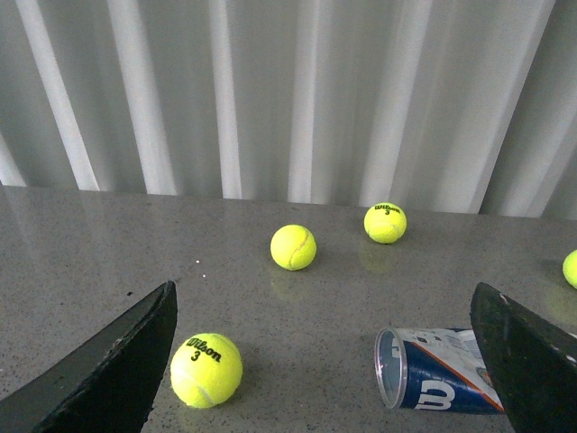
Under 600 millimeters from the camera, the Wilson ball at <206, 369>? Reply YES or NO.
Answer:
YES
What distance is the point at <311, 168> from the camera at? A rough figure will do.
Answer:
674 millimeters
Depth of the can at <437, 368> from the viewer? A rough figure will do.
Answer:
308 millimeters
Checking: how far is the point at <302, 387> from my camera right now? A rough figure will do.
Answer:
372 millimeters
